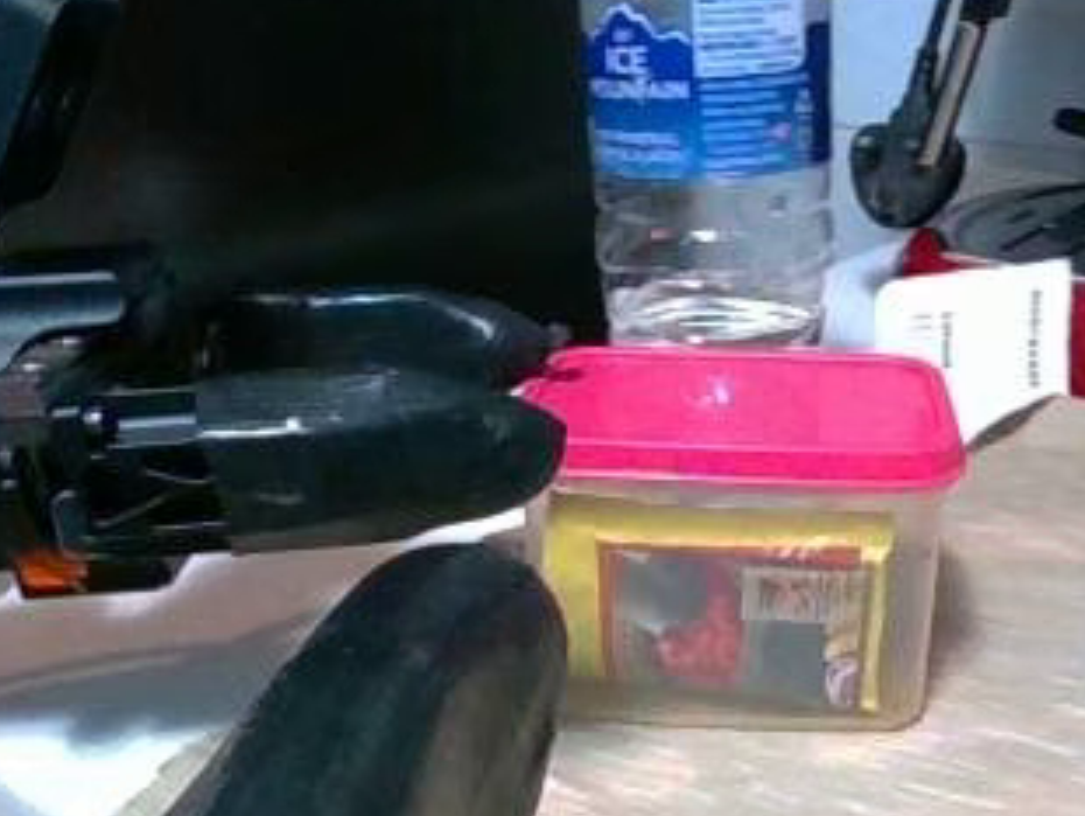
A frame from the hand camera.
Query: Quick check: width of the container at (740, 509) (cm)?
Result: 8.2 cm.
Query: Guess how far the pink lid is from the lens. (Unit: cm)
Result: 29.1 cm.
